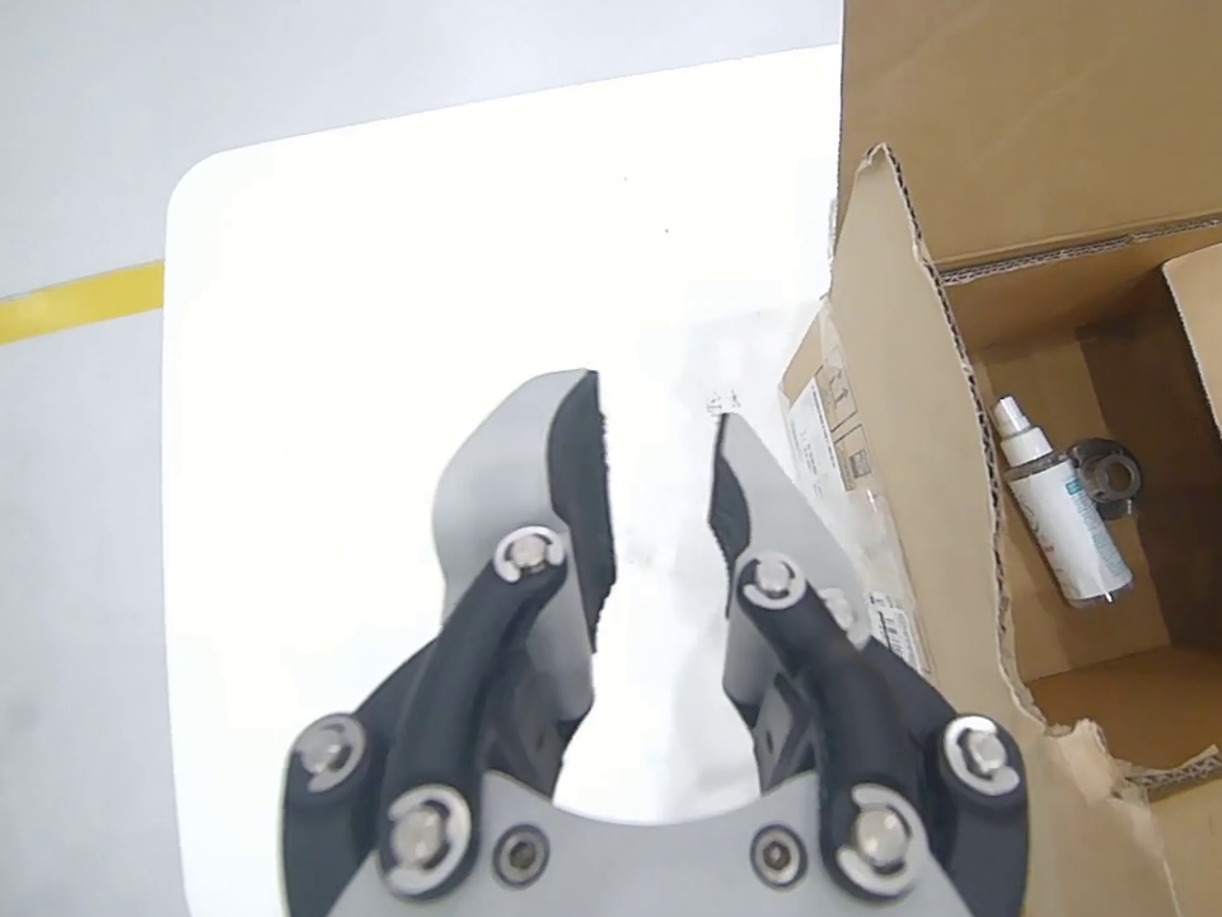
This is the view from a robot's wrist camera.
[request] What is the true length of the spray bottle, not its size in pixels? Reply in plain English.
[reply] Around 139 mm long.
[request] How far is the box from me, looking through this camera? Reply in plain English.
[reply] Maybe 221 mm.
[request] Distance between the spray bottle at x=1062, y=508 and the box at x=1138, y=69 please
Reply in plain English.
[reply] Straight line: 250 mm.
